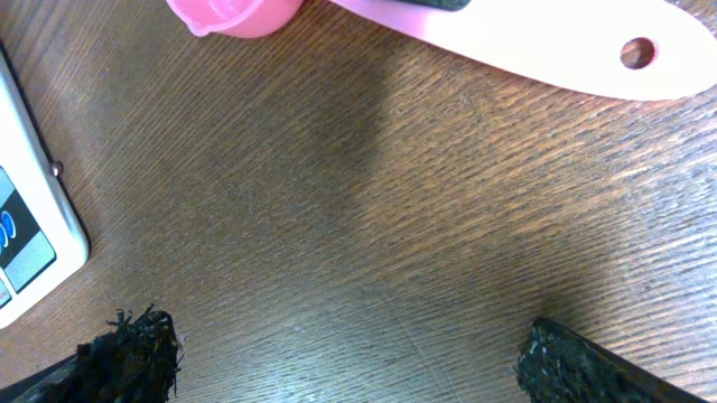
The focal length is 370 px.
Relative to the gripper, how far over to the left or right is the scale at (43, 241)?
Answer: Left: 16.1 cm.
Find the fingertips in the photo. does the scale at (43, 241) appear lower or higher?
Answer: Higher.
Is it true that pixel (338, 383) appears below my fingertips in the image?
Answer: Yes.
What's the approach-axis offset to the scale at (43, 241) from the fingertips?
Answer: About 8.6 cm.
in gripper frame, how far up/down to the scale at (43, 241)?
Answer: Down: 2.4 cm.
